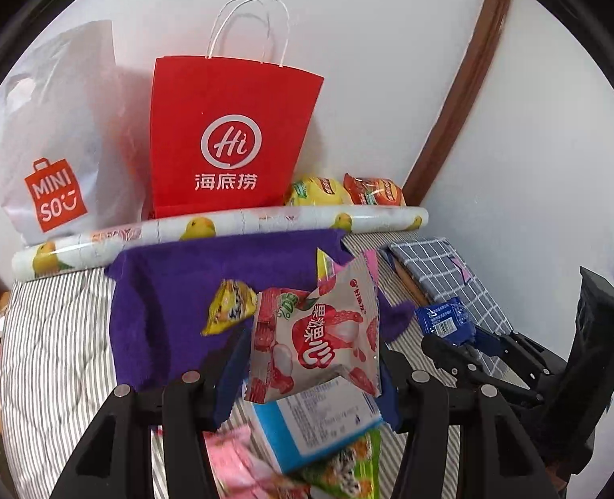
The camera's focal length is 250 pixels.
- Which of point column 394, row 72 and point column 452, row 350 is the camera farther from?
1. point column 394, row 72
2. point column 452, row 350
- 1
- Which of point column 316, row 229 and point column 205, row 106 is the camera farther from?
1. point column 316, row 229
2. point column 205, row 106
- 1
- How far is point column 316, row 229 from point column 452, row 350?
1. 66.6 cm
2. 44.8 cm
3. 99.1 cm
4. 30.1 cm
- 4
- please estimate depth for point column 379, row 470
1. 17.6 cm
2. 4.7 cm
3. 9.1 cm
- 1
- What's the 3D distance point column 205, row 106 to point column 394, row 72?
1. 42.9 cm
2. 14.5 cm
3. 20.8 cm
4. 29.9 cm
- 1
